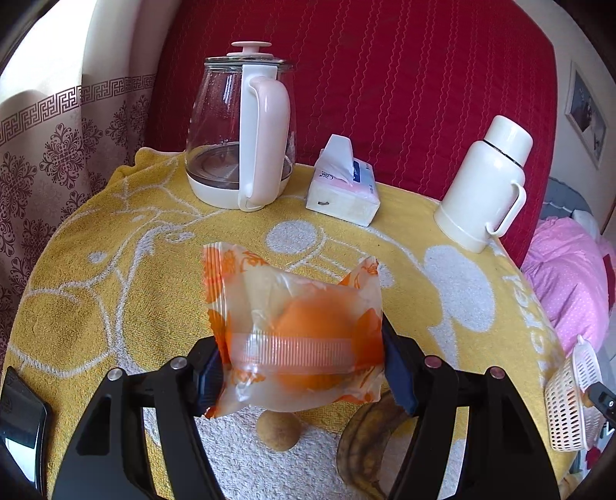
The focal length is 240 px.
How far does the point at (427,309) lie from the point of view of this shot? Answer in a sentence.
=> The depth is 0.225 metres.
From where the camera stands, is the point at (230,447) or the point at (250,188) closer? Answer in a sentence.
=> Pretty sure it's the point at (230,447).
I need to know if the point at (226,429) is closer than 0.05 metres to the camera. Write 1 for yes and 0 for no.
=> 0
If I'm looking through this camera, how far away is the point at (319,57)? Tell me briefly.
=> Roughly 0.522 metres from the viewpoint.
